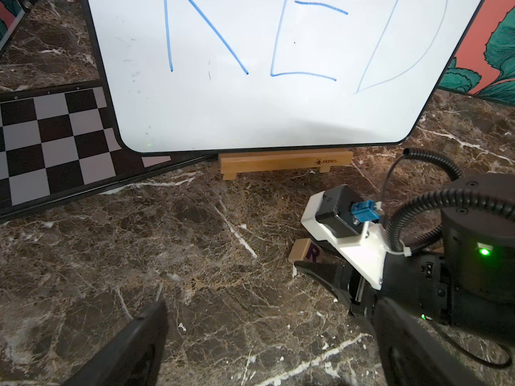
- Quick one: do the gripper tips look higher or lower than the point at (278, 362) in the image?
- In the image, the gripper tips appear higher than the point at (278, 362).
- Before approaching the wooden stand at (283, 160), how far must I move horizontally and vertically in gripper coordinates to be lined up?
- It's 2.1cm right and 3.7cm down in the gripper's frame.
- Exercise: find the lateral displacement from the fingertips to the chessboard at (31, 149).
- Best guess: 26.4cm left.
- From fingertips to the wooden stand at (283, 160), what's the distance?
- The gap is 23.0cm.
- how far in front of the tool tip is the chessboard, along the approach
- 18.9cm forward.
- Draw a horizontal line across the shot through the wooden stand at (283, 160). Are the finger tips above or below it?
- The finger tips appear below the wooden stand at (283, 160) in the shot.
